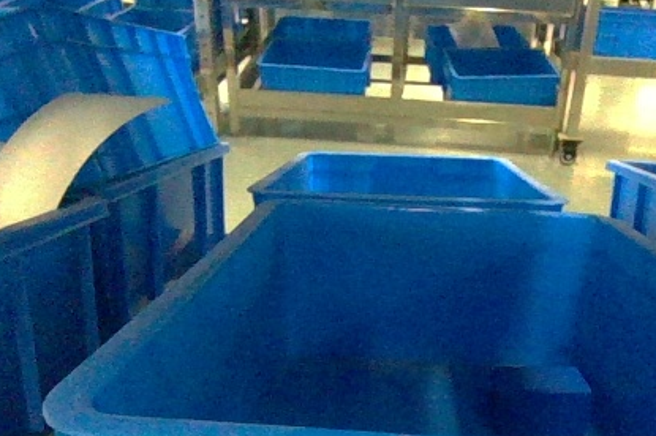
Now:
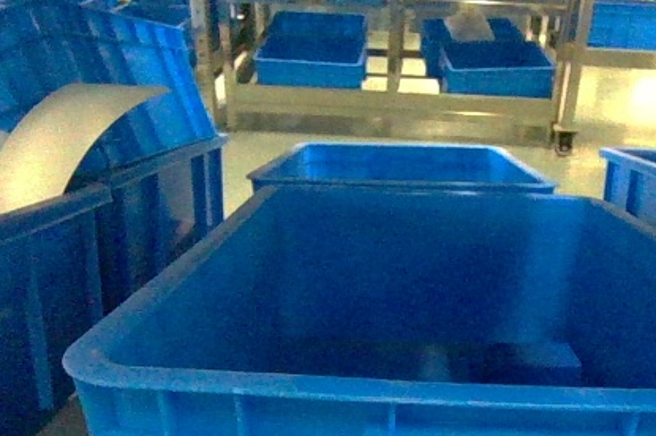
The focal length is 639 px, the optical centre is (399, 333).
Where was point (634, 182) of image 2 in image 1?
[642, 196]
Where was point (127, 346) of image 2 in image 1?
[115, 384]
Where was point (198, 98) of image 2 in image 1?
[199, 107]
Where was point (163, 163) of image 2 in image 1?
[162, 174]
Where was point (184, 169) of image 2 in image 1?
[184, 179]
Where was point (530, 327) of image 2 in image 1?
[536, 348]
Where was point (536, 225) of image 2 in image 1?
[544, 243]
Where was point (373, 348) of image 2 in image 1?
[375, 367]
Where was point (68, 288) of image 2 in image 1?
[62, 305]
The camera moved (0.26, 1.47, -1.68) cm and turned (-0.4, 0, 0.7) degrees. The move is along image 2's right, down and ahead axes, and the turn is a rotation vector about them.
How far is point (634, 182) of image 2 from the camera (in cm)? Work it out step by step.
In image 1: (642, 196)
Lens distortion: small
Without the rotation = (642, 196) rotated by (0.4, 0, -0.7) degrees = (641, 188)
Disparity in x = 641 - 634 = 7 px, too small to triangulate
Estimated depth ~ 90.0 cm
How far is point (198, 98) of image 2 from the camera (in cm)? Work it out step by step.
In image 1: (199, 107)
Lens distortion: small
Without the rotation = (199, 107) rotated by (0.4, 0, -0.7) degrees = (196, 104)
Disparity in y = 104 - 98 = 6 px, too small to triangulate
Estimated depth ~ 93.2 cm
